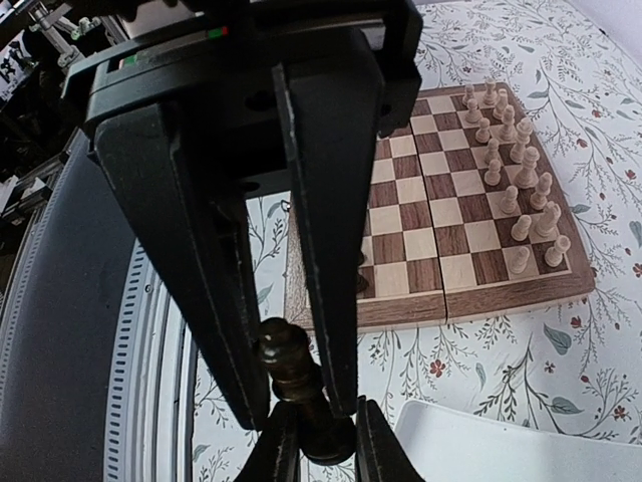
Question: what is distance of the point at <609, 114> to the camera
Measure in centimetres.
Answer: 33.2 cm

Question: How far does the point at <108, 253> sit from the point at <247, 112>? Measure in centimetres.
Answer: 49.1 cm

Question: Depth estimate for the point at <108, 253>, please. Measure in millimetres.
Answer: 452 mm

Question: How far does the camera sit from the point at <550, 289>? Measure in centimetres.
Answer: 24.5 cm

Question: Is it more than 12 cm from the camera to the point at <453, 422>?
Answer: Yes

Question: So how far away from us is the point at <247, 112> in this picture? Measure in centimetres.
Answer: 7.4 cm

